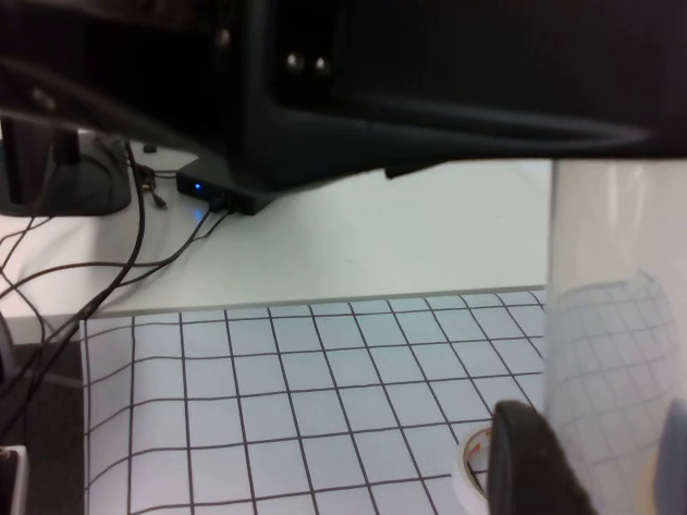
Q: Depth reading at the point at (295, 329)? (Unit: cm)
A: 56.4 centimetres
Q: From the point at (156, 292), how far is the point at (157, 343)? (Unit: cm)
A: 8.1 centimetres
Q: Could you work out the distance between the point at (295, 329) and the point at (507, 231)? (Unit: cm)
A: 32.5 centimetres
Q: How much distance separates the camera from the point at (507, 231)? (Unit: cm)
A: 77.1 centimetres
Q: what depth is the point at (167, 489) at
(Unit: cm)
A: 41.6 centimetres
